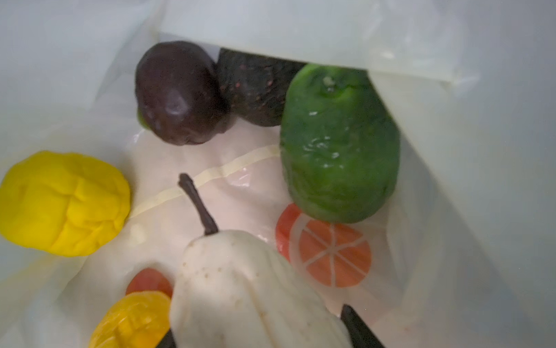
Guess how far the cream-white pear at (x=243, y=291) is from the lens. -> roughly 6.7 centimeters
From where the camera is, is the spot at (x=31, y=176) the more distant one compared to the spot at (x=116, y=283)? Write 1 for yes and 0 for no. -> 0
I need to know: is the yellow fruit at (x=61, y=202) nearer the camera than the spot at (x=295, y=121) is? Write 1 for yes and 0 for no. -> 0
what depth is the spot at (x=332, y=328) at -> roughly 6.9 centimeters
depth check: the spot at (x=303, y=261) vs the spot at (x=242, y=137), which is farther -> the spot at (x=242, y=137)
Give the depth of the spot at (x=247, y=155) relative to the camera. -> roughly 17.1 centimeters
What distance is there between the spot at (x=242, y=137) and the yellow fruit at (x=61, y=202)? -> roughly 12.3 centimeters
